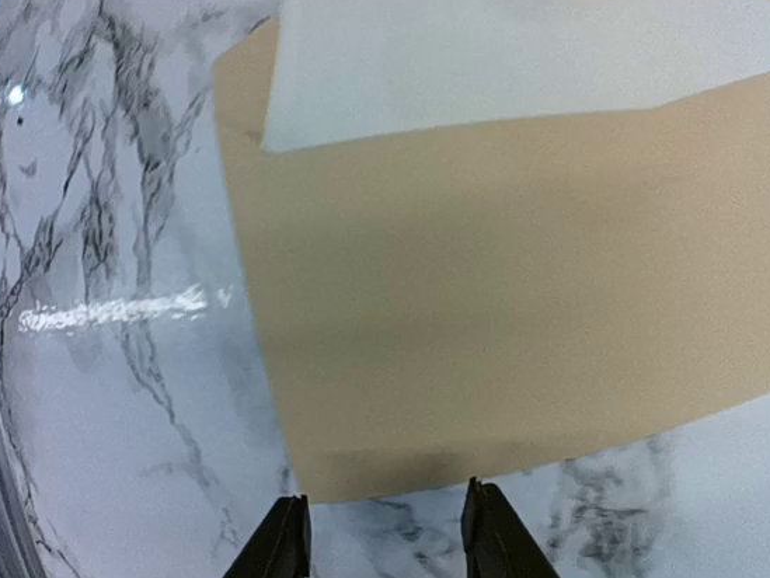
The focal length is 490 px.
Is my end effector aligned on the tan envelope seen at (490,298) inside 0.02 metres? No
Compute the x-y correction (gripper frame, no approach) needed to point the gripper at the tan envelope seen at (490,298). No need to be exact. 0.03 metres right; 0.03 metres up
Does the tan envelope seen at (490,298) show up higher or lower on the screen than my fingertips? Higher
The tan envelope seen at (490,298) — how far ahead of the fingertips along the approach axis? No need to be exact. About 0.04 metres
